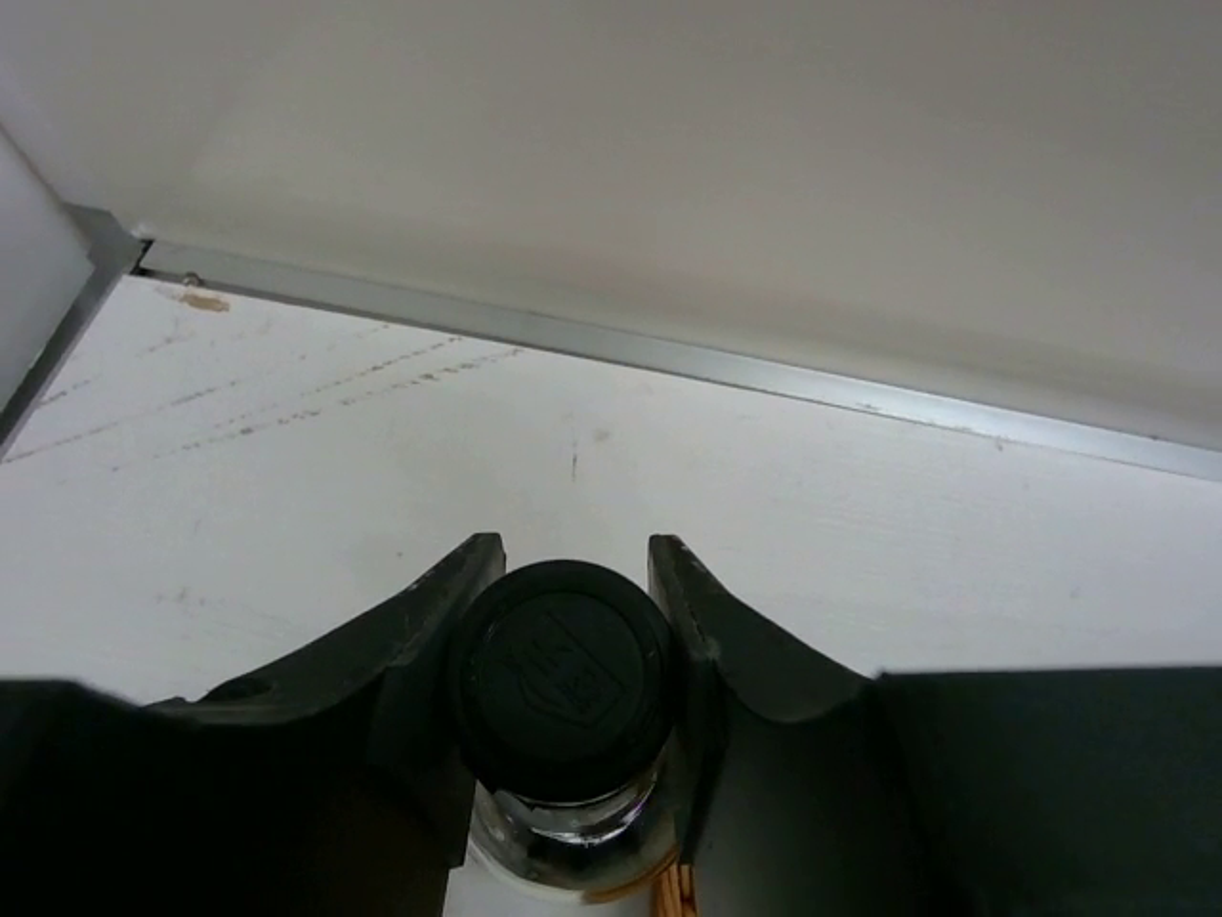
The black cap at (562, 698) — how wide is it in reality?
2.9 cm

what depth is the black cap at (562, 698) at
9.7 cm

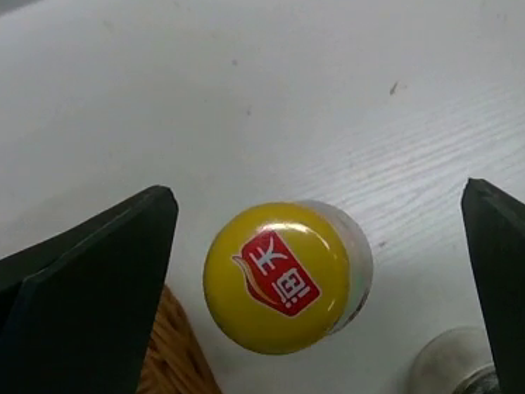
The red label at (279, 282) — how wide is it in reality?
1.2 cm

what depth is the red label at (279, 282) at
11.4 cm

